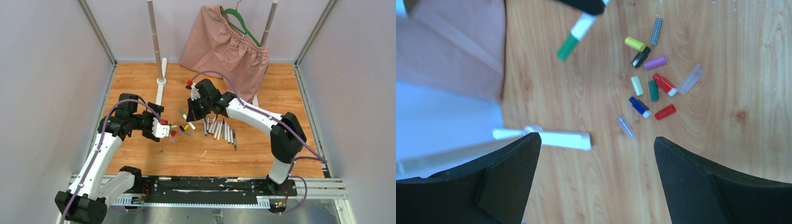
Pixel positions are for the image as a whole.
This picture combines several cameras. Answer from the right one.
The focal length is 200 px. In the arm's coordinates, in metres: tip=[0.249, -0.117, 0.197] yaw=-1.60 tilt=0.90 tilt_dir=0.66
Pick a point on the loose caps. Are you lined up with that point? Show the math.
Loose caps: at (653, 90)
Where the gripper would land, going straight down: (677, 105)
Error right in the picture ≈ -0.035 m
Error up in the picture ≈ 0.020 m
Picture right, in the arm's axes = (cos(yaw), sin(yaw)) = (cos(-1.60), sin(-1.60)) = (-0.029, -1.000)
Picture up, in the arm's axes = (-sin(yaw), cos(yaw)) = (1.000, -0.029)
Move = error right × picture right + error up × picture up = -0.035 × (-0.029, -1.000) + 0.020 × (1.000, -0.029) = (0.021, 0.034) m
New position = tip + move = (0.249, -0.117) + (0.021, 0.034) = (0.270, -0.083) m
Length of the move = √(0.021² + 0.034²) = 0.040 m
Lined up (within 0.02 m)? 0.040 ≥ 0.02, so no
